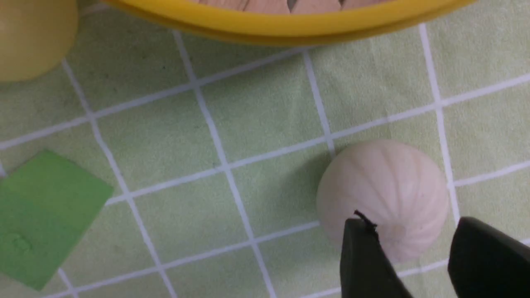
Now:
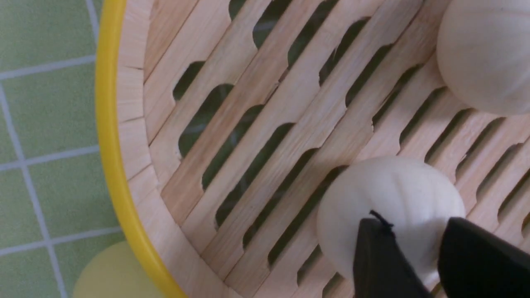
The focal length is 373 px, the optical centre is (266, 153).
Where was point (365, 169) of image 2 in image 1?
moved
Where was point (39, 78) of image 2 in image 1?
out of view
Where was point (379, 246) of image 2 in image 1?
on the gripper
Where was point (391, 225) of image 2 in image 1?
on the gripper
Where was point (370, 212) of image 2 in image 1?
on the gripper
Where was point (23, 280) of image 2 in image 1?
out of view
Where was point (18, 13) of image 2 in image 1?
out of view
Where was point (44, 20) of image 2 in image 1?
out of view
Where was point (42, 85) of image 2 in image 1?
out of view
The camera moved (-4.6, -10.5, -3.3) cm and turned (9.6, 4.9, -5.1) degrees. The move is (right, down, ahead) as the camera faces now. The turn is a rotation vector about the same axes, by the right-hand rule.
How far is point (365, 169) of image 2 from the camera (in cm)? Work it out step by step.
Match in image 1: it moved, so can't triangulate
Depth by eye ≈ 12.9 cm
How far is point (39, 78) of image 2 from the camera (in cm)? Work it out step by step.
Match in image 1: out of view, so can't triangulate
Depth by eye ≈ 16.7 cm
